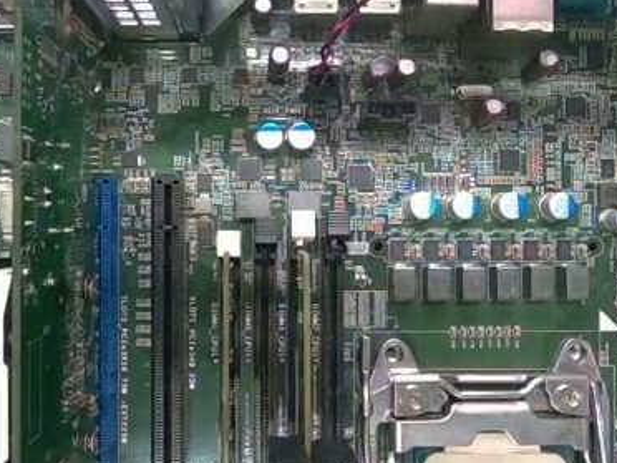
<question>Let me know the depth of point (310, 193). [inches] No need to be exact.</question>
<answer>Point (310, 193) sits about 8 in away.</answer>
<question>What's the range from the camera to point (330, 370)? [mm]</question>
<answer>Estimated at 199 mm.</answer>
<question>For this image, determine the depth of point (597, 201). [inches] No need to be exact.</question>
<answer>The depth is 8 in.</answer>
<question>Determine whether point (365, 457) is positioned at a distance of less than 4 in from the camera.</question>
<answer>No.</answer>
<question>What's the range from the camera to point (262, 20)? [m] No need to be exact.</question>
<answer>Its depth is about 0.19 m.</answer>
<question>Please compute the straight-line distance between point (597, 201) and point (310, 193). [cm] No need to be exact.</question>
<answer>That's roughly 9 cm.</answer>
